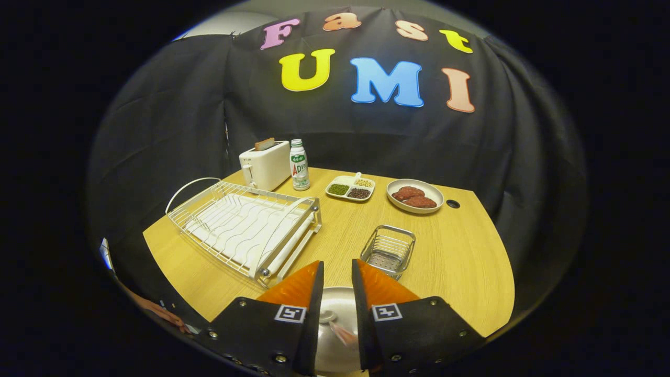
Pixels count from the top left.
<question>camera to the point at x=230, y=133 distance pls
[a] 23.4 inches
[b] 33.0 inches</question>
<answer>[b]</answer>
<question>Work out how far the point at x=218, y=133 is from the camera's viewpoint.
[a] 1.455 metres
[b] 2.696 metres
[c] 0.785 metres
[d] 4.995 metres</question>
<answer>[c]</answer>
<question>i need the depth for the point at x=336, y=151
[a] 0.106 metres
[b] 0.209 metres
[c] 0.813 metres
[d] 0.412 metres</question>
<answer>[c]</answer>
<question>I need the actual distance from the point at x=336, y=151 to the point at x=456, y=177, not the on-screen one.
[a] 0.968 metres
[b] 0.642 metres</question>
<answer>[b]</answer>
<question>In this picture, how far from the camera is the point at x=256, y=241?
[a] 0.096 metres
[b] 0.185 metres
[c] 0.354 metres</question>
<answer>[c]</answer>
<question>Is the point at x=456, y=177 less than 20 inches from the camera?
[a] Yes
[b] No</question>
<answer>[b]</answer>
